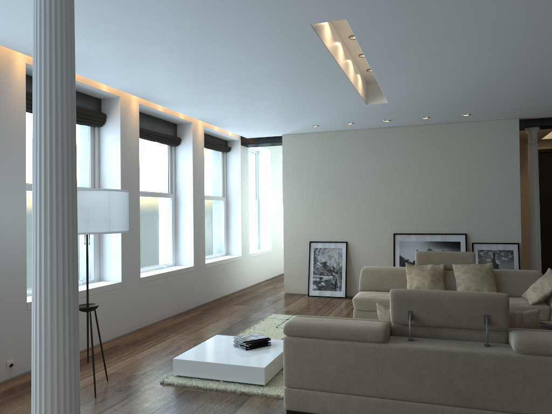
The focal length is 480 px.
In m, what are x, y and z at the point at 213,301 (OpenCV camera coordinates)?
(-1.08, 1.64, 8.27)

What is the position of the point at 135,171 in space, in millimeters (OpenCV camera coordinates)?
(-1848, -465, 6292)

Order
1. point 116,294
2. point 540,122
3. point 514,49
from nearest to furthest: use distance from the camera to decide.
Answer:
1. point 514,49
2. point 116,294
3. point 540,122

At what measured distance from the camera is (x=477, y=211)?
7.89 m

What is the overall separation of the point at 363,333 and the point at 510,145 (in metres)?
5.73

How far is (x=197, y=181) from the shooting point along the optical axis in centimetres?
788

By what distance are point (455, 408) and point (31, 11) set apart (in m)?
4.05

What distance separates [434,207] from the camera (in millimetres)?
8111

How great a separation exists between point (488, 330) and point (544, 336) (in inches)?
13.1

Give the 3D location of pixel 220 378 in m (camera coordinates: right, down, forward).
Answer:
(-0.49, 1.52, 4.23)

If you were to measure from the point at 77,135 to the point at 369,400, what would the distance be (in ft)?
14.9

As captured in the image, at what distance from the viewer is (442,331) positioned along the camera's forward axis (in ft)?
11.3

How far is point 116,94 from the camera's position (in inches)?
234

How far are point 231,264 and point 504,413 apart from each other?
6.47 m

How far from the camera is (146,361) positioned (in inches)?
194

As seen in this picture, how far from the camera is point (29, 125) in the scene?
514 centimetres

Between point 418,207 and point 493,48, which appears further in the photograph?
point 418,207

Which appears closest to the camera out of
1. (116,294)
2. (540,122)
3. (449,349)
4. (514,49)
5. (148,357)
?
(449,349)

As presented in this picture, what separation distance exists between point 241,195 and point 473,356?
271 inches

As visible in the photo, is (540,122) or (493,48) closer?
(493,48)

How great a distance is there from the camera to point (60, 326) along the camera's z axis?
6.15ft

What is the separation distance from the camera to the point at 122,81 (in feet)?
17.5

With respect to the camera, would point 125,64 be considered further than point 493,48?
Yes
